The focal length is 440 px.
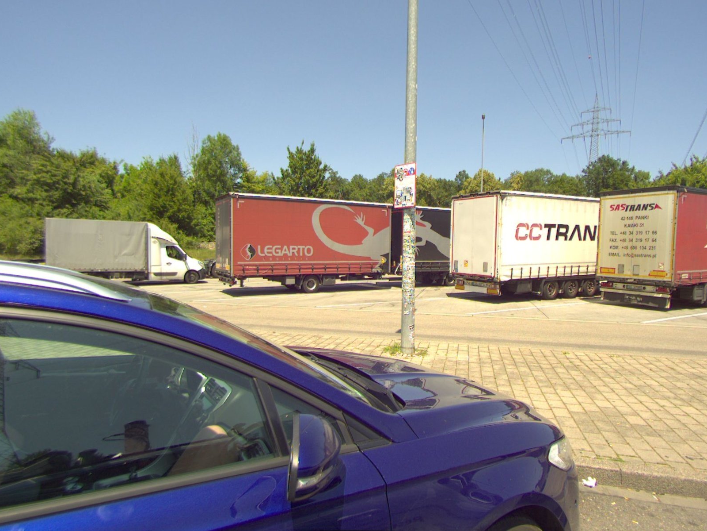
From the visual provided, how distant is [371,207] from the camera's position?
811 inches

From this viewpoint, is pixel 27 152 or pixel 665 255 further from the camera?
pixel 27 152

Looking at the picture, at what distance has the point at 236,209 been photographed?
17339 mm

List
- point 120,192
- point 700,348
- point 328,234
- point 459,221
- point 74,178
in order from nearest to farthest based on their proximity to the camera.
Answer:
point 700,348, point 459,221, point 328,234, point 74,178, point 120,192

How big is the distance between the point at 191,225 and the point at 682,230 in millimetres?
36181

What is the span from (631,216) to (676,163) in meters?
31.4

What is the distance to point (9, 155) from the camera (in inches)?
1595

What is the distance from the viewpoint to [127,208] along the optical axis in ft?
123

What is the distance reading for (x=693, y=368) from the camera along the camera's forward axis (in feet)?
19.1

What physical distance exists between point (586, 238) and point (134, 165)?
4281cm

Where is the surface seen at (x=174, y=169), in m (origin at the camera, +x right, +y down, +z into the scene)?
(-15.38, -7.88, 37.33)

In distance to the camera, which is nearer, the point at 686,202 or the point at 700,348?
the point at 700,348

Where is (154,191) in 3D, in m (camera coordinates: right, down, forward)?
(-16.79, -5.95, 36.67)

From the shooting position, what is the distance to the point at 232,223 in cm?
1728

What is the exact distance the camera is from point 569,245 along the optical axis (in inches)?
710

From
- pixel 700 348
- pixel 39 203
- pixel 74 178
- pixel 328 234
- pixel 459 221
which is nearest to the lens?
pixel 700 348

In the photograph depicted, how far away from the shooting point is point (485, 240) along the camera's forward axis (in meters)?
16.2

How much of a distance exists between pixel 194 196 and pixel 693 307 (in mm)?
41477

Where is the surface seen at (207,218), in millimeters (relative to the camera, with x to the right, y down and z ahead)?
(-13717, -4184, 40691)

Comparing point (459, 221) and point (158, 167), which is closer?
point (459, 221)

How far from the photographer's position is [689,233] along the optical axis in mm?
14838

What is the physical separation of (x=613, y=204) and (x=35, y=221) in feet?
110

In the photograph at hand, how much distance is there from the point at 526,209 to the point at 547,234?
1.58m
